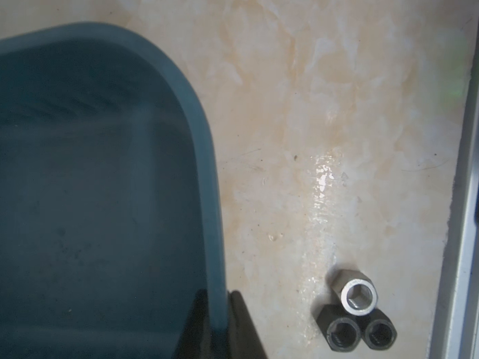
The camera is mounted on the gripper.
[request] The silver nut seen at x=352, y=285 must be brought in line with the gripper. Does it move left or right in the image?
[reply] left
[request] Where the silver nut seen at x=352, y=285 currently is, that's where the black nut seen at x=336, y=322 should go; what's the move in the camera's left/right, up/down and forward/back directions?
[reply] right 1.2 centimeters, up 2.2 centimeters, forward 0.2 centimeters
